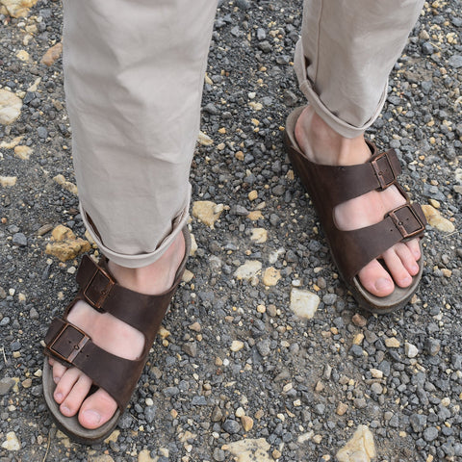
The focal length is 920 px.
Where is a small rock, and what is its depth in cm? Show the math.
Location: (304, 303)
Opposite edges: (292, 289), (314, 315)
Span in pixels = √((314 − 292)² + (315 − 289)²) = 34 px
Physical span ≈ 3.8 cm
Depth = focal length × physical span / span in pixels = 920 × 3.8 / 34 = 102.8 cm
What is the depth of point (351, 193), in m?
1.012
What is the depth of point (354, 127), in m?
0.965
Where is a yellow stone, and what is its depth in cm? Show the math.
Location: (437, 219)
Opposite edges: (422, 206), (451, 232)
Span in pixels = √((451 − 422)² + (232 − 206)²) = 39 px
Physical span ≈ 4.8 cm
Depth = focal length × physical span / span in pixels = 920 × 4.8 / 39 = 113.2 cm
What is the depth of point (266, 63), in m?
1.238
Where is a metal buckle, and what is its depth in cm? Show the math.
Location: (101, 293)
Opposite edges: (95, 309), (103, 269)
Span in pixels = √((103 − 95)² + (309 − 269)²) = 41 px
Physical span ≈ 4.1 cm
Depth = focal length × physical span / span in pixels = 920 × 4.1 / 41 = 92.0 cm
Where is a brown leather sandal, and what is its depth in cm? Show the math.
Location: (96, 357)
Opposite edges: (65, 432), (185, 228)
Span in pixels = √((185 − 65)² + (432 − 228)²) = 237 px
Physical span ≈ 23.8 cm
Depth = focal length × physical span / span in pixels = 920 × 23.8 / 237 = 92.4 cm
